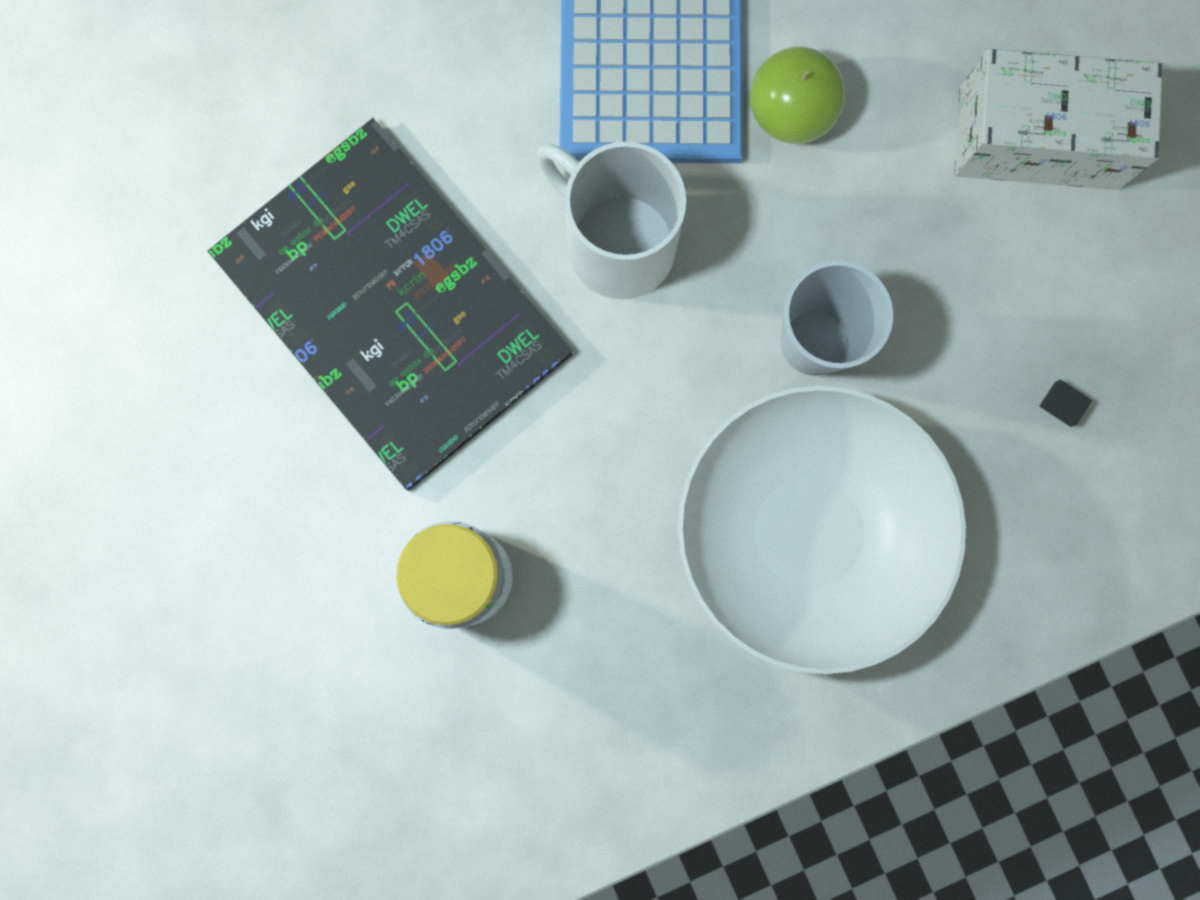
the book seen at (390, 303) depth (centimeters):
92.4
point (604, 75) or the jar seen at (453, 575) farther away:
point (604, 75)
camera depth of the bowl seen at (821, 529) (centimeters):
92.0
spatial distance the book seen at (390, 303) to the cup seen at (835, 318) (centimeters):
31.3
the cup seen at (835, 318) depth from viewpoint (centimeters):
93.7
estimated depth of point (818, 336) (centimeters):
93.5
